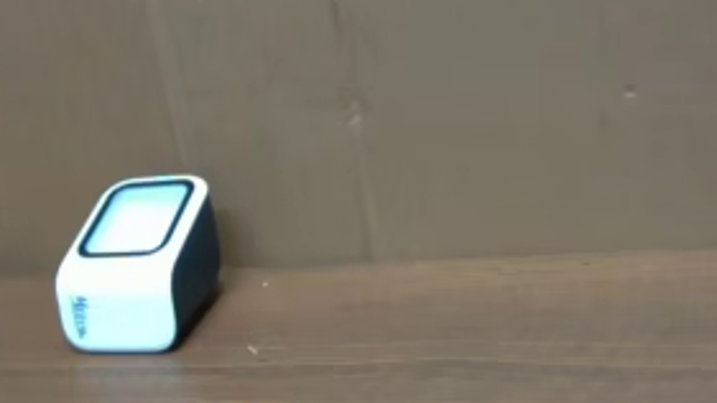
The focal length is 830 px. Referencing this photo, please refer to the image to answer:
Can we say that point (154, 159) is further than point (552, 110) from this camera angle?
Yes

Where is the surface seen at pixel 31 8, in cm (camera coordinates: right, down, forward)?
(-25.4, -14.8, 65.2)

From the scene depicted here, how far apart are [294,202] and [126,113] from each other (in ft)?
0.500

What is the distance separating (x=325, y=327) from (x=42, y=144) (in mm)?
310

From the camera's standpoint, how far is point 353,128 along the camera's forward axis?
2.037ft

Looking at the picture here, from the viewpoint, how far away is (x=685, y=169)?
0.573 meters

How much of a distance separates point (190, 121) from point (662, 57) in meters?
0.343

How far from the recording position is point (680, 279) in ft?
1.803

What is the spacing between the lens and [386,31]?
590 millimetres

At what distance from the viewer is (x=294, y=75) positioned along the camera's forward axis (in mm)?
617

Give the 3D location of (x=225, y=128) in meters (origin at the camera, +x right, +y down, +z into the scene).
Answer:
(-0.103, -0.055, 0.646)

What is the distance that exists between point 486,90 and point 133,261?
267mm

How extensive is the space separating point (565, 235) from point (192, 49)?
0.308 meters

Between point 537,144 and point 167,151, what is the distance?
0.287 meters

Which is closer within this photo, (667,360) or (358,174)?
(667,360)

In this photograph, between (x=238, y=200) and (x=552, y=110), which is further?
(x=238, y=200)

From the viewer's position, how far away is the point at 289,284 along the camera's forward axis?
0.629 meters

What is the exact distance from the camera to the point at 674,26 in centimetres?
54.5

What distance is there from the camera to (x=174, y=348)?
0.557 meters

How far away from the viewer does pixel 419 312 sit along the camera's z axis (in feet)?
1.826

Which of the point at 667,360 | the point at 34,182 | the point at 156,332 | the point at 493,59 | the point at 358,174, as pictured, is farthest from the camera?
the point at 34,182

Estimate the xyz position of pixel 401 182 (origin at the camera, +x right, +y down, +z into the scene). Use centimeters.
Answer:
(3.2, -1.3, 62.5)

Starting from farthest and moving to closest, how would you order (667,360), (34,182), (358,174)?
1. (34,182)
2. (358,174)
3. (667,360)
